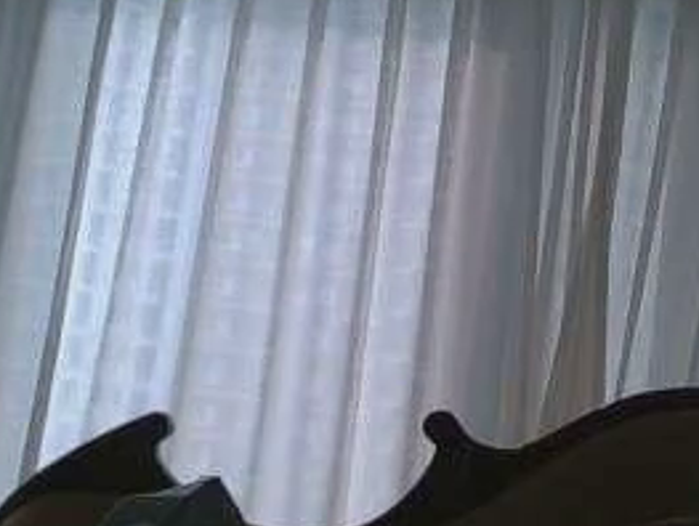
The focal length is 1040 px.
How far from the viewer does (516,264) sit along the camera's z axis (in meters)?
2.520

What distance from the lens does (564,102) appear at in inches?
100.54

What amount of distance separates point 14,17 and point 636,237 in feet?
5.729

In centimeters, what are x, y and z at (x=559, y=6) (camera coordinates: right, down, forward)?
(53.0, -64.6, 258.8)

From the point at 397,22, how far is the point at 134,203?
819 mm

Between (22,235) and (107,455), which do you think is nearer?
(107,455)

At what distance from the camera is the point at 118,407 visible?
265.0 centimetres

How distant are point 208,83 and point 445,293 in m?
0.826

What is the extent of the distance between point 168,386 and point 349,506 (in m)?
0.544

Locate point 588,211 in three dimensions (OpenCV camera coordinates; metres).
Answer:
(0.582, -0.126, 2.496)

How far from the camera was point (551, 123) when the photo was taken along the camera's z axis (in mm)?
2552

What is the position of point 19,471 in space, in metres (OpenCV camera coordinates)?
(-0.824, 0.525, 2.674)

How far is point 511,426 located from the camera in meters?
2.462

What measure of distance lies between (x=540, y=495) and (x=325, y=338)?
0.880m

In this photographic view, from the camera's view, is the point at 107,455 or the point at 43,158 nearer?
the point at 107,455

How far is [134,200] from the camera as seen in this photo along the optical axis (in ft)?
8.923

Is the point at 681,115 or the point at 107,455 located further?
the point at 681,115

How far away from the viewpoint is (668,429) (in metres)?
1.805

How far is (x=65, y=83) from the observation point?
2804mm

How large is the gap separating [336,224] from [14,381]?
91.7 centimetres

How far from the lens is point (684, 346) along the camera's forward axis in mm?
2439
